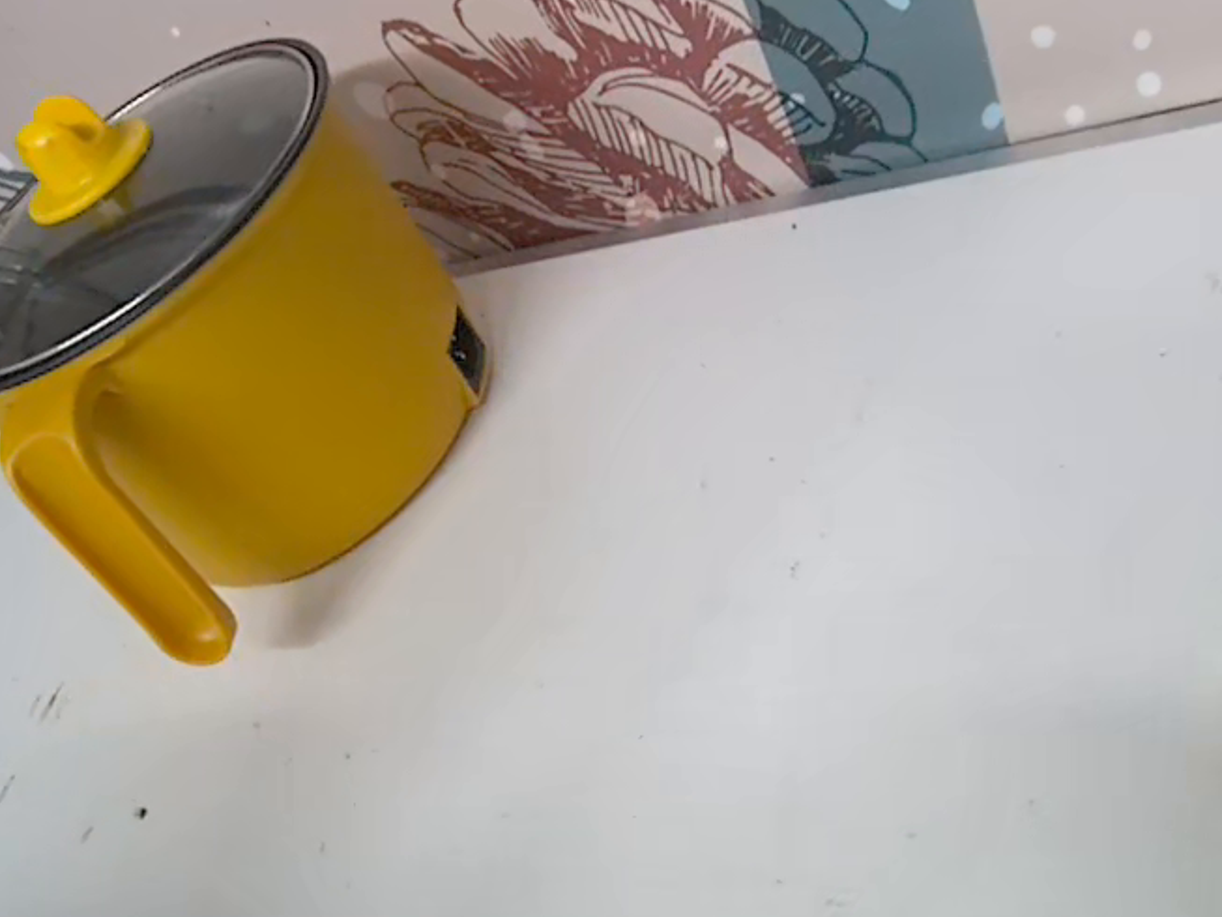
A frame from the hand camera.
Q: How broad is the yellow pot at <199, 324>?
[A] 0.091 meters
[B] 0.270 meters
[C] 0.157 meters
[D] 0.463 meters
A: C
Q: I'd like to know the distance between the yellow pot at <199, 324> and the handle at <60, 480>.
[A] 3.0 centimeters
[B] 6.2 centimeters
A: B
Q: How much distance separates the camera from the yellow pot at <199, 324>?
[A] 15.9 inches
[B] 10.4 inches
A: A
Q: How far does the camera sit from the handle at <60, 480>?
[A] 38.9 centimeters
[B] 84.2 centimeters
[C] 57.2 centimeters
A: A
